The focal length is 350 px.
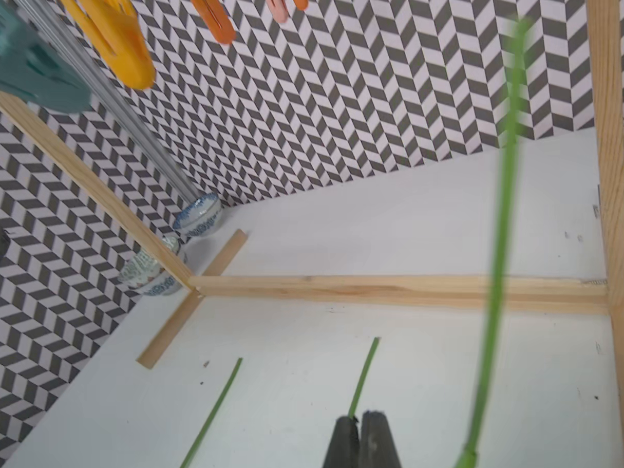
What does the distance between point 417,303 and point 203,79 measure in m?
0.554

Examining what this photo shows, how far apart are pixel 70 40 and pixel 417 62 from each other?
0.678 meters

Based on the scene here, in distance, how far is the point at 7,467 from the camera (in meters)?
0.559

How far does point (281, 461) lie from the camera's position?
1.072 feet

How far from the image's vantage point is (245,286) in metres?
0.529

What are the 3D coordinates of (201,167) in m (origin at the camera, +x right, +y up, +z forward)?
(-0.259, 0.149, 0.845)

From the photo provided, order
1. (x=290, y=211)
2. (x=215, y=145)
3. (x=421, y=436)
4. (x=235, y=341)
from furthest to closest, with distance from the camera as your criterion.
(x=215, y=145) → (x=290, y=211) → (x=235, y=341) → (x=421, y=436)

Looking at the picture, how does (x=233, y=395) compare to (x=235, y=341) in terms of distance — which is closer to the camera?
(x=233, y=395)

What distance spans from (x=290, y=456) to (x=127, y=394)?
1.055 feet

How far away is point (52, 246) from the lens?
27.79 inches

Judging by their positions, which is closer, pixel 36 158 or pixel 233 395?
pixel 233 395

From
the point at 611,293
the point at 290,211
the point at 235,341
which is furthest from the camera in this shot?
the point at 290,211

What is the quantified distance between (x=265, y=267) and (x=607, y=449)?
0.458 meters

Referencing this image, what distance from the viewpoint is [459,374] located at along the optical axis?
29.7 cm

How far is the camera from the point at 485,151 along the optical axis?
513 mm

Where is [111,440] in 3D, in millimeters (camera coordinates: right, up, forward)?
(-263, -254, 478)

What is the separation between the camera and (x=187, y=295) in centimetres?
60.7

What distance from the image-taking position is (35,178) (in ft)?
2.270

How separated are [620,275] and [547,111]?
0.301 metres

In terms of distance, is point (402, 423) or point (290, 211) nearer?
point (402, 423)

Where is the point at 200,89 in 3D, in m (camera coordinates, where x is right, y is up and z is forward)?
(-0.214, 0.264, 0.687)

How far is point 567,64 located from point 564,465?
0.413 m

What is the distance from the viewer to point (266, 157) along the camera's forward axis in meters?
0.731
